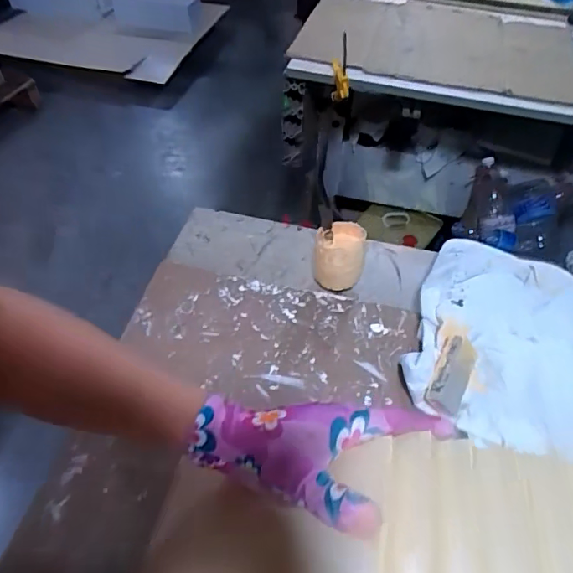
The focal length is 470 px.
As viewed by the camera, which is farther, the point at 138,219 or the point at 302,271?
the point at 138,219

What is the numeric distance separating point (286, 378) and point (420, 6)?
1246 mm

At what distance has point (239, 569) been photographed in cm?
31.0

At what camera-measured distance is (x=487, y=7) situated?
4.204 feet

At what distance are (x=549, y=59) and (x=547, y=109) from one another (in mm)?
108

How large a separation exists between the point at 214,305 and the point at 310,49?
2.632ft

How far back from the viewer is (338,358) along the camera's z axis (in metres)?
0.504

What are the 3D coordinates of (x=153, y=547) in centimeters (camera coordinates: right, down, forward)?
(-10.0, 19.7, 35.6)

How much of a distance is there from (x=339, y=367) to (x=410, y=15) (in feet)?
3.845

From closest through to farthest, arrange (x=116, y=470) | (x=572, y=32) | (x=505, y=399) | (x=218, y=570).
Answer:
(x=218, y=570)
(x=116, y=470)
(x=505, y=399)
(x=572, y=32)

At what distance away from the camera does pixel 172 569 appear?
335mm

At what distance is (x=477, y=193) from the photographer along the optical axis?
1456 millimetres

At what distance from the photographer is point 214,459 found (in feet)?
1.044

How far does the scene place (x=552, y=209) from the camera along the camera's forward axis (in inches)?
51.45

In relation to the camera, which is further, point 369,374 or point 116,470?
point 369,374

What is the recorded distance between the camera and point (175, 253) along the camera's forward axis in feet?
1.937

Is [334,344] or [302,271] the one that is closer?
[334,344]

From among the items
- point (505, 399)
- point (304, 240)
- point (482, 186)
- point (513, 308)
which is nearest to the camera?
point (505, 399)

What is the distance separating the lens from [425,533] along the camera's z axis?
0.308 meters

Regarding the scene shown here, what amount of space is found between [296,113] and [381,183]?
19.89 inches

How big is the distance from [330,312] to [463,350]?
0.506 feet

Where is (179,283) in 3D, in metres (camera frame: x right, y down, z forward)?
(-0.127, -0.003, 0.559)

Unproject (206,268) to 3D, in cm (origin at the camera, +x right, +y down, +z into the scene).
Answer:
(-9.9, -2.2, 58.3)
